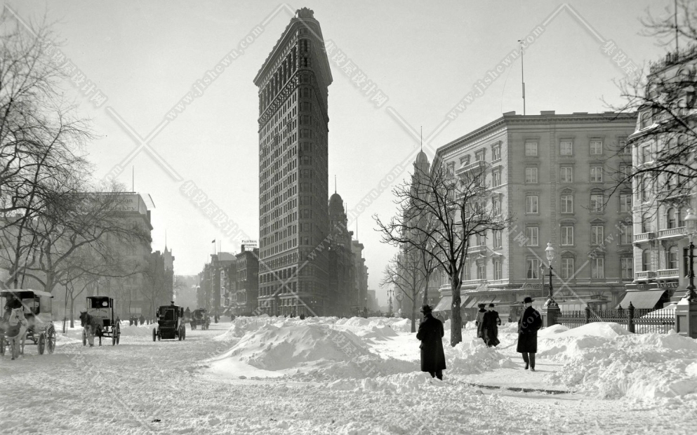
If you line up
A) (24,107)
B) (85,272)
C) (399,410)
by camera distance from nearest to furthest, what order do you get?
(399,410)
(24,107)
(85,272)

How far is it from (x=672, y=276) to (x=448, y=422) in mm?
45907

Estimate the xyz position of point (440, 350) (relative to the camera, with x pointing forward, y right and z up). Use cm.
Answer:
(1395, 209, -302)

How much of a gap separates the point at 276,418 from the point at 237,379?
6.25 meters

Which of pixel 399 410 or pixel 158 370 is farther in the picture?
pixel 158 370

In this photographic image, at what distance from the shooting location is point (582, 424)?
9336 millimetres

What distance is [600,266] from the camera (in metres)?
64.4

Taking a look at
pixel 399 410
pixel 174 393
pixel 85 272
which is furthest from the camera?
pixel 85 272

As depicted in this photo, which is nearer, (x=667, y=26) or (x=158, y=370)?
(x=667, y=26)

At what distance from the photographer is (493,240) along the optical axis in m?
68.5

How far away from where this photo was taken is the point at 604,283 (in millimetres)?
63656

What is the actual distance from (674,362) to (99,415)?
1297cm

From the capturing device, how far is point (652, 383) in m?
11.3

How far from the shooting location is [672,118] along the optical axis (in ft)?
43.7

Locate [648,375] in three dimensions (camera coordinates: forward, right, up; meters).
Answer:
(11.75, 5.75, -3.03)

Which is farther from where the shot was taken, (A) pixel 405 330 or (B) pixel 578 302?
(B) pixel 578 302

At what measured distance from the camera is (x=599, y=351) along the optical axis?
643 inches

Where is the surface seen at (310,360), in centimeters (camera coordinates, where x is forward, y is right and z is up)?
(1781, -110, -417)

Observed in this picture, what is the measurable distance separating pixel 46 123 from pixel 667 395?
18.1m

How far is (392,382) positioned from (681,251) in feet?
138

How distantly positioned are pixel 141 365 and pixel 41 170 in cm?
716

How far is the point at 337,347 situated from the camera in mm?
18703

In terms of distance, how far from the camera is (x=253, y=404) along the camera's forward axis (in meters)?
11.0
